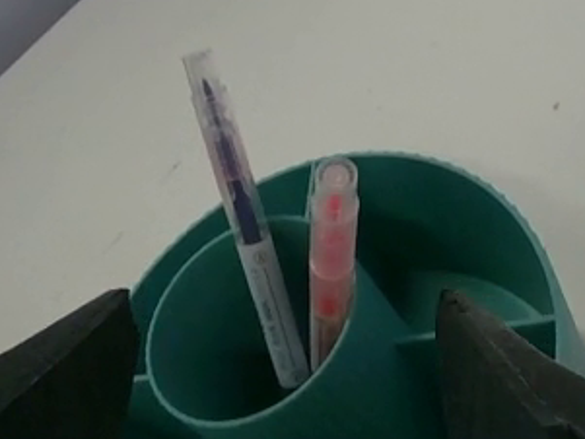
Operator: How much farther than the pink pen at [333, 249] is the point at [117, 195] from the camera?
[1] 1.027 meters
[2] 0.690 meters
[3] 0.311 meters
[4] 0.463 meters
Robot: 3
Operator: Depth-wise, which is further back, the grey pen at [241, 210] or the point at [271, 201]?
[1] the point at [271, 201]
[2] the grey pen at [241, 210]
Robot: 1
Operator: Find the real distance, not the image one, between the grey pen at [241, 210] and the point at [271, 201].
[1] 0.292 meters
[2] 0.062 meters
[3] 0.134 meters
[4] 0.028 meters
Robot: 2
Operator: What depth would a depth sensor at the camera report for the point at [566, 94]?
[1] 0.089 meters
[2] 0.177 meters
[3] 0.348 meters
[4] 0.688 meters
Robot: 3
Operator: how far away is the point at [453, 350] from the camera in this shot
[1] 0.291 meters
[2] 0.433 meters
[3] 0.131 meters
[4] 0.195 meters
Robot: 3
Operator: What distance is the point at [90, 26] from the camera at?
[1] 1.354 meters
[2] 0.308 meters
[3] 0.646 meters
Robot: 3
